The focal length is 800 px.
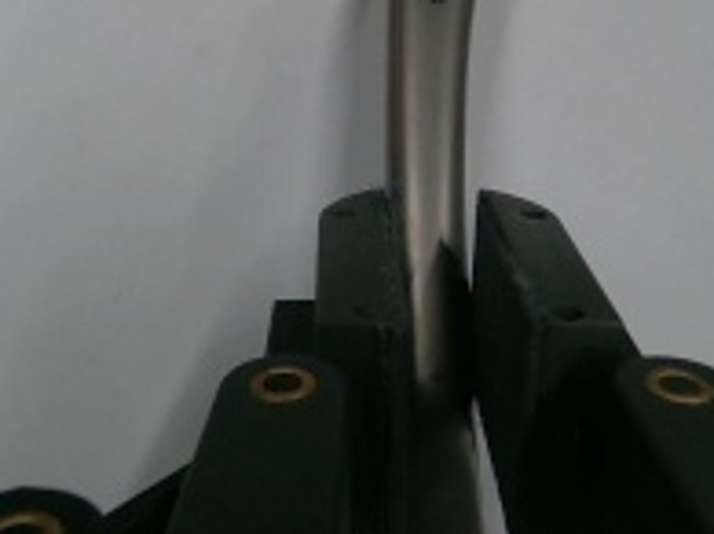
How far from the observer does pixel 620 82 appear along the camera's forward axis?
6.03 inches

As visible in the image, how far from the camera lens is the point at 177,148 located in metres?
0.145

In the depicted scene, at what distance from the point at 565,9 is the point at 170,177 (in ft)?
0.284

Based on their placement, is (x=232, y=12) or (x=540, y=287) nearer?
(x=540, y=287)

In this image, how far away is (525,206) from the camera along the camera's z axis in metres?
0.097

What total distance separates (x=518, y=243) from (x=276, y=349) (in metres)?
0.029

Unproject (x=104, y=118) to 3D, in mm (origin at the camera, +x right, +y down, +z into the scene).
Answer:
(-47, -28, 146)

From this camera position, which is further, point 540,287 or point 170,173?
point 170,173

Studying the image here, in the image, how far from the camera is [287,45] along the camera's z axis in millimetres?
154

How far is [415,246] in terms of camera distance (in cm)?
10.1

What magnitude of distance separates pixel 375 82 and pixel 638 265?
59mm

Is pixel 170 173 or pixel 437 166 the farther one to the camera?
pixel 170 173

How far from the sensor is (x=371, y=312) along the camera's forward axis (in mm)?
79

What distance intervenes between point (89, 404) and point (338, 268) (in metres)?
0.061

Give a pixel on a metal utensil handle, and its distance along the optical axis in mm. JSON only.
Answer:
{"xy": [433, 133], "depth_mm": 108}

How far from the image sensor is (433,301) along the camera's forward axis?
99 millimetres

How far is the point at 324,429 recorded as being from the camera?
0.065 metres

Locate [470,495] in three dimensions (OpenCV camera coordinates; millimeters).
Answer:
(13, 26, 92)
